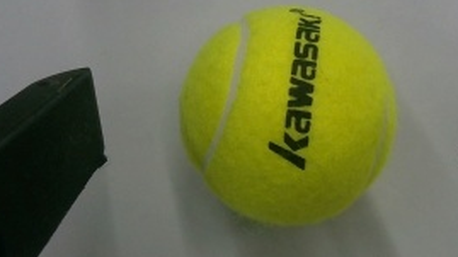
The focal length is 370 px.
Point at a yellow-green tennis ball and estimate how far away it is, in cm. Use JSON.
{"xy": [288, 109], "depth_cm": 8.8}
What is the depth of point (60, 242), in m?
0.132
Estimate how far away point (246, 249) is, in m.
0.131
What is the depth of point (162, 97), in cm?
15.9
